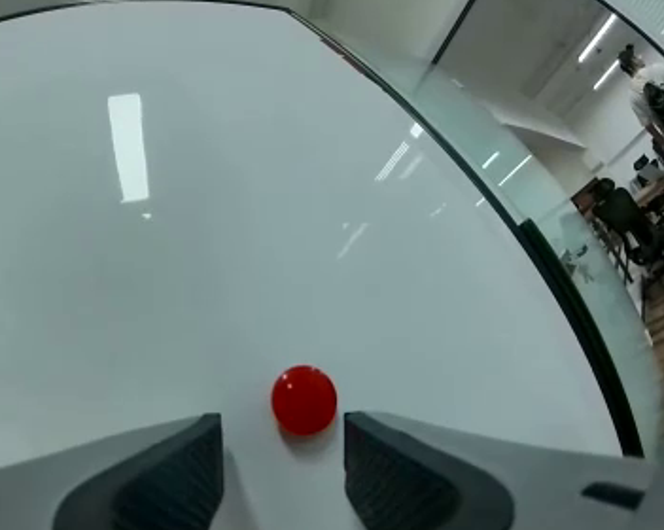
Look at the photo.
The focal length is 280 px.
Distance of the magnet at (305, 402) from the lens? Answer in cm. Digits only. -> 11.7
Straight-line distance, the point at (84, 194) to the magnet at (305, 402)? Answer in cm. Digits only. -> 16.3
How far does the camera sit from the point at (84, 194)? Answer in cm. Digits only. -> 12.2
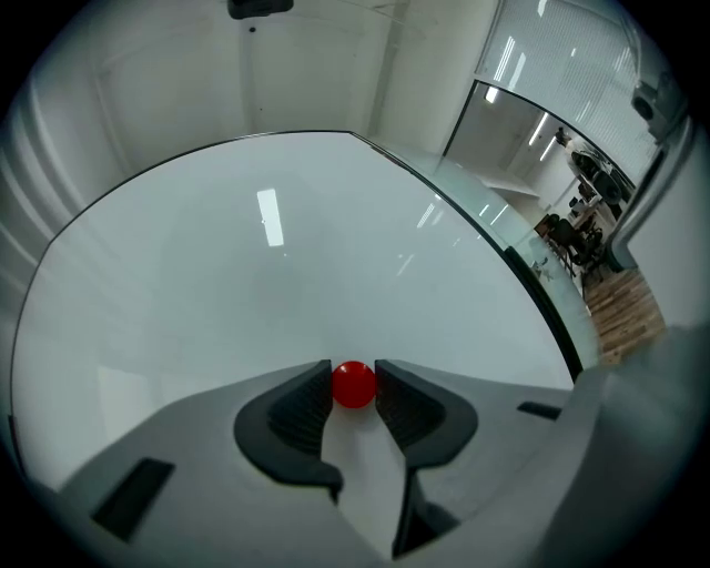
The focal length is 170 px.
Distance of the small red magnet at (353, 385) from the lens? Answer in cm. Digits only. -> 9.8
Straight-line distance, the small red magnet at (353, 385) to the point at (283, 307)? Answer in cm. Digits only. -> 7.6
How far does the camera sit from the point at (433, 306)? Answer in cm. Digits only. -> 14.8
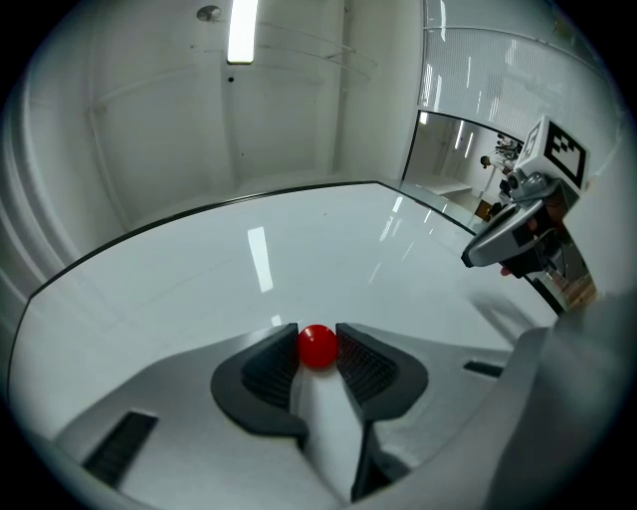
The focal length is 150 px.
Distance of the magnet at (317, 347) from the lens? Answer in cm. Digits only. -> 9.6
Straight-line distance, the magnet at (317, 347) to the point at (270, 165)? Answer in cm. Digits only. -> 209.6
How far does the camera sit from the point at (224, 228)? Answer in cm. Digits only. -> 20.8
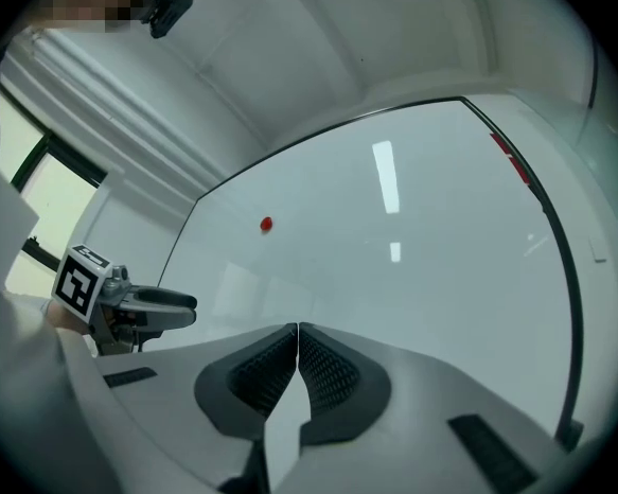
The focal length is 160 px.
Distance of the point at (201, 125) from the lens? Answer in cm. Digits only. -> 107.5
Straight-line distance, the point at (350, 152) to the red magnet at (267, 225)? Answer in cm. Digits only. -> 22.3
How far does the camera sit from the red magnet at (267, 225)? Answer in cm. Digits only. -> 30.7
